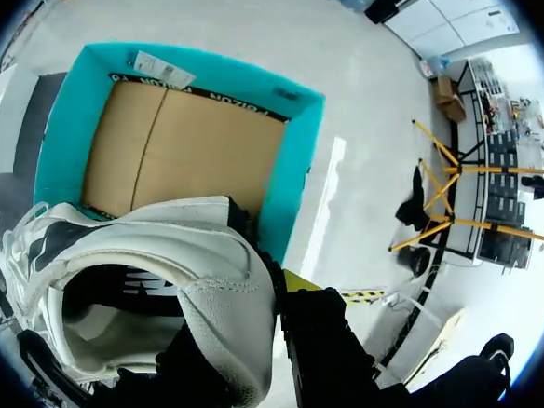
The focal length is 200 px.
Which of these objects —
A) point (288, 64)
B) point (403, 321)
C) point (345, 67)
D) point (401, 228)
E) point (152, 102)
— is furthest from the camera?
point (403, 321)

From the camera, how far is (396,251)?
1.562 metres

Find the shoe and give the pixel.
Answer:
[156,270]

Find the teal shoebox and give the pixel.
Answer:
(62, 148)

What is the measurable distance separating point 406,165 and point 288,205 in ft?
5.814

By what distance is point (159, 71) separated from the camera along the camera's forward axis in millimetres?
229

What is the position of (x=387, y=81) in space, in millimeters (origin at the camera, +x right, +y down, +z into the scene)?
(1102, -1153, 1370)

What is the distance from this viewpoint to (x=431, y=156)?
1613 millimetres

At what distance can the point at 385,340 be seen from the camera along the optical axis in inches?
70.01

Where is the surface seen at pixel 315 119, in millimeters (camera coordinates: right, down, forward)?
(58, -113, 243)

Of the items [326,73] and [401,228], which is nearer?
[326,73]

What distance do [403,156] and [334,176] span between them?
0.828 meters

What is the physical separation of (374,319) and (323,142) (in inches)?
72.68

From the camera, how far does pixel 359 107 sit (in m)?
1.306

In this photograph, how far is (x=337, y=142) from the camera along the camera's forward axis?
4.208 feet

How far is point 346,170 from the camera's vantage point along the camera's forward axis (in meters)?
1.322

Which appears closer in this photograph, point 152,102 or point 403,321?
point 152,102

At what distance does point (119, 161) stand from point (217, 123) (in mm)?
210

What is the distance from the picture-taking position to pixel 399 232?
1.543 m
